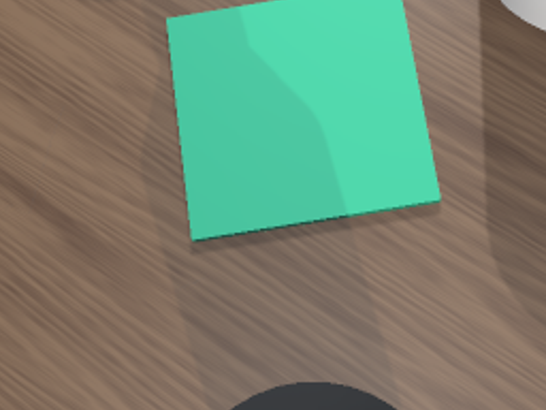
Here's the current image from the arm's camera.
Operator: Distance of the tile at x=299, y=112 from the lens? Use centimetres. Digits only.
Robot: 31.4
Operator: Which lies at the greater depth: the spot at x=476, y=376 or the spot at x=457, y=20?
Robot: spot at x=457, y=20
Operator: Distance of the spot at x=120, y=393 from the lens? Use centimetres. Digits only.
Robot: 29.0
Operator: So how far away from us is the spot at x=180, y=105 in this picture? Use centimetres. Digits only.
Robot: 32.0
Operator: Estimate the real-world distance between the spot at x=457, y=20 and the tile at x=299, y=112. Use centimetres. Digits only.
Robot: 6.9
